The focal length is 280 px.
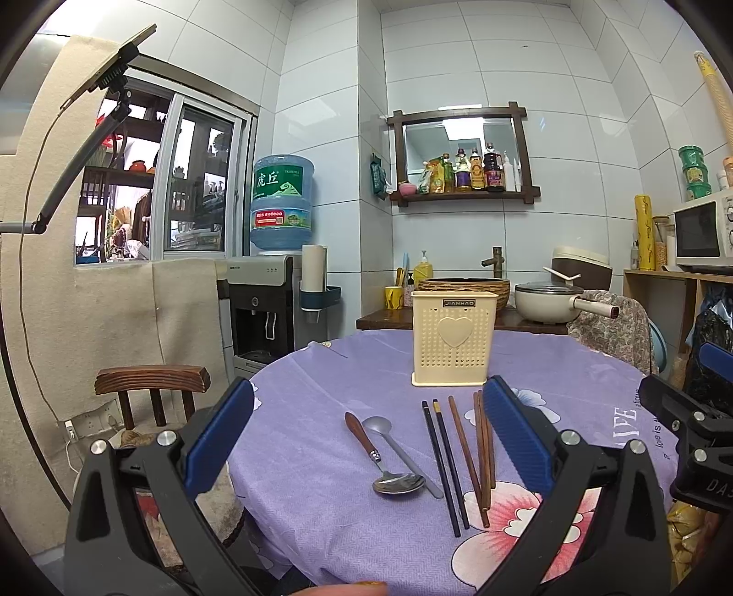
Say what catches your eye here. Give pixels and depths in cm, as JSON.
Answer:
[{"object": "grey spoon", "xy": [399, 447], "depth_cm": 27.9}, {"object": "purple flowered tablecloth", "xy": [321, 504], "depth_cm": 19.0}, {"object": "cream utensil holder", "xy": [454, 339], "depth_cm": 43.0}, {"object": "wooden-handled spoon", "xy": [359, 433], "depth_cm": 30.1}]

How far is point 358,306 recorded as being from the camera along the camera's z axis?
1.15 m

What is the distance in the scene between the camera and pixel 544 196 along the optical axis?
44.55 inches

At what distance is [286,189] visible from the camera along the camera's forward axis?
980mm

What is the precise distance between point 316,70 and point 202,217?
0.96 metres

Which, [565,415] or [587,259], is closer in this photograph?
[565,415]

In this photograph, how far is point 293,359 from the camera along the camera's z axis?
23.04 inches

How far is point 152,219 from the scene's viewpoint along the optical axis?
2.461 feet

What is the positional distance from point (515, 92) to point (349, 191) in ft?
3.69

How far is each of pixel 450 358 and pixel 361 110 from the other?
1.15 meters

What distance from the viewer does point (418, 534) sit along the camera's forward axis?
154mm

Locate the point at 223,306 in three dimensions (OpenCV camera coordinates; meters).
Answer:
(-0.590, 0.036, 1.057)

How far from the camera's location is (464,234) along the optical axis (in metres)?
1.32

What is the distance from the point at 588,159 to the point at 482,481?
1570 mm

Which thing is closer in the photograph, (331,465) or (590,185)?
(331,465)

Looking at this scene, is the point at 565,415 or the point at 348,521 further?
the point at 565,415

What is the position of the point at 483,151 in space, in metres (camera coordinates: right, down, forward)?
(0.598, -0.743, 1.212)

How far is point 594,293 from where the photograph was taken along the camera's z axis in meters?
0.78
